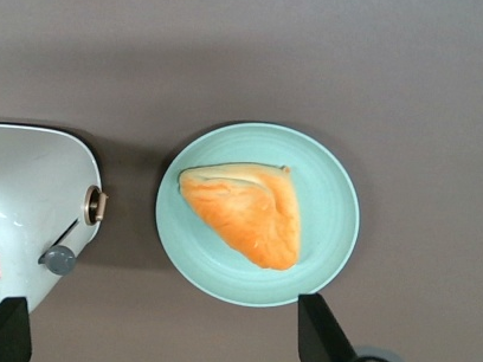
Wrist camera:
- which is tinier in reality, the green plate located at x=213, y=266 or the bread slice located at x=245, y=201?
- the bread slice
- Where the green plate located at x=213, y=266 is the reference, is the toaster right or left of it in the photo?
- left
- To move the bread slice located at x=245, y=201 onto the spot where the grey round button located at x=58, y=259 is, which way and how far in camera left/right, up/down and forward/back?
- 15.2 cm left, then 3.4 cm down, then 7.4 cm back
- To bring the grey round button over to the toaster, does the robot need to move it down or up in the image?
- up
